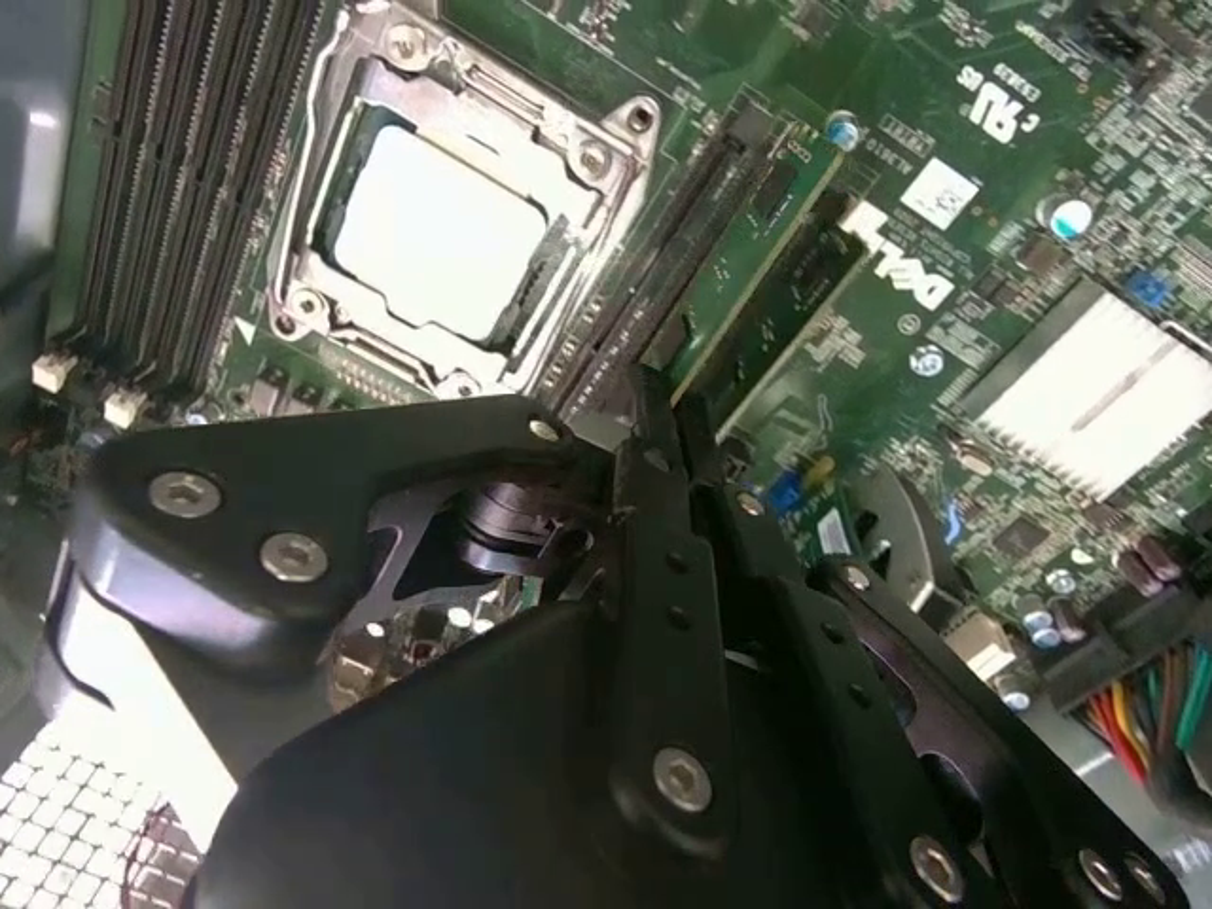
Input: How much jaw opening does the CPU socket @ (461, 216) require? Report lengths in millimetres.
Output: 76mm
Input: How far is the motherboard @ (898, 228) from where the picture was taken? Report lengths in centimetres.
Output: 17.5cm
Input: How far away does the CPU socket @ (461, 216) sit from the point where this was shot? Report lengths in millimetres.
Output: 176mm
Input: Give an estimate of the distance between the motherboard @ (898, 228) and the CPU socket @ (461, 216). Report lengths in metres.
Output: 0.103m
